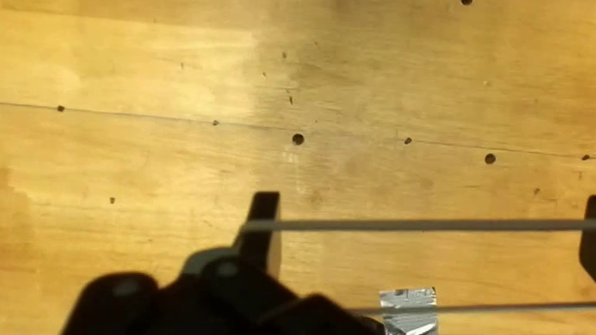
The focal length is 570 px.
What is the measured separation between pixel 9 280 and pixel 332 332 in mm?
524

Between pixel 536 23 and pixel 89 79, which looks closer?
pixel 536 23

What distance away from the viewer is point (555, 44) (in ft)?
1.44

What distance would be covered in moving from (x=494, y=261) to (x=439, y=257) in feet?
0.16

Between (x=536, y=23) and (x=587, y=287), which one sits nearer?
(x=536, y=23)

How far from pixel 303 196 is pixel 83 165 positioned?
0.19 m

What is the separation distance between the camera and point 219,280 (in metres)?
0.11

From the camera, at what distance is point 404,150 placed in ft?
1.56

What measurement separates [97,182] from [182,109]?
0.331ft

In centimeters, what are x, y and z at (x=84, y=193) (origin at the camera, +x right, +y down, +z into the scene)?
(-18.4, 2.2, 50.5)

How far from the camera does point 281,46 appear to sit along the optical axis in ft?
1.49

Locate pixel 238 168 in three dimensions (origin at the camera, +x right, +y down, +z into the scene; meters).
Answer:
(-0.050, 0.000, 0.489)

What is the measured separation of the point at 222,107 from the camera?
47.4cm

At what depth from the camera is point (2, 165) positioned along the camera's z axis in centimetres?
50.2

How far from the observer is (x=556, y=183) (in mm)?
475

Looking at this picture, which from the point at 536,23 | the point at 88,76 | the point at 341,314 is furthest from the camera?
the point at 88,76

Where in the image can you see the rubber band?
(432, 224)

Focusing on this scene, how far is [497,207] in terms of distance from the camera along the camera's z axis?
485 millimetres
